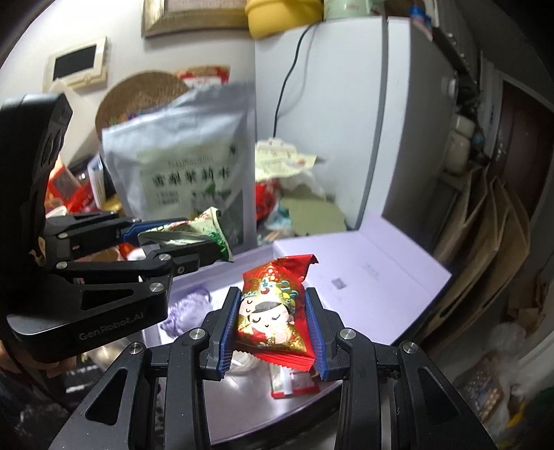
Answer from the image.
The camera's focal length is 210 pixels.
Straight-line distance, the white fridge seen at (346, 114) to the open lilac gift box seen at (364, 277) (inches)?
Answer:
12.6
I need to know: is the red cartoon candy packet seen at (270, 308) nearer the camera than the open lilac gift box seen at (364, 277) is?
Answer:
Yes
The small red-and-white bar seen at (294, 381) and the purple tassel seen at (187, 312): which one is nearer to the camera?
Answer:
small red-and-white bar
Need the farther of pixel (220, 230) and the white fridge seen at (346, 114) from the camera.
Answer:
white fridge seen at (346, 114)
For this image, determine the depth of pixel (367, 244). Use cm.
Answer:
40.4
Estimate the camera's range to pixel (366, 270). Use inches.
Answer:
12.7
